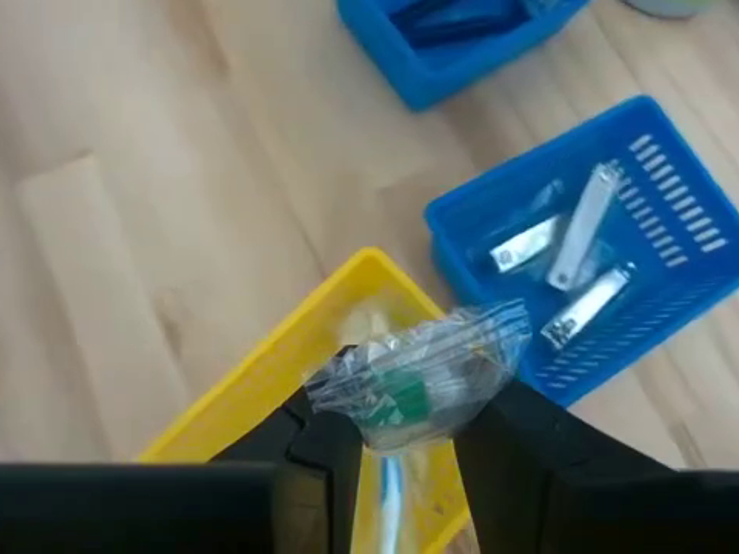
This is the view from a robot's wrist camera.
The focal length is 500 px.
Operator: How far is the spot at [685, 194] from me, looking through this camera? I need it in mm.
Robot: I'd estimate 277 mm.
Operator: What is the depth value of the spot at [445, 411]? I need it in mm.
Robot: Roughly 84 mm from the viewpoint.
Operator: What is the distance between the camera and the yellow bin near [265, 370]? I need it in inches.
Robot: Its depth is about 9.3 in.
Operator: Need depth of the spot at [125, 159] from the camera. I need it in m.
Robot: About 0.286 m.
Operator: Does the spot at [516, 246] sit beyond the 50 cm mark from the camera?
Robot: no
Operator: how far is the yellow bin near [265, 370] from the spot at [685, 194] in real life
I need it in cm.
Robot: About 24.6 cm, straight-line.
